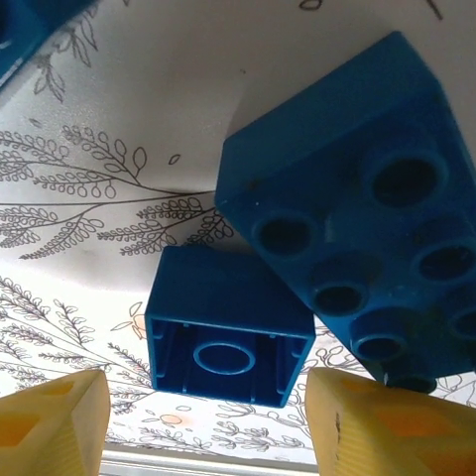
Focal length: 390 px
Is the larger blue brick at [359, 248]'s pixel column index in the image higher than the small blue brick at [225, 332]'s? yes
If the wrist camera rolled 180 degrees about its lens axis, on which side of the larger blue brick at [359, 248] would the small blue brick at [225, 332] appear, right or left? right
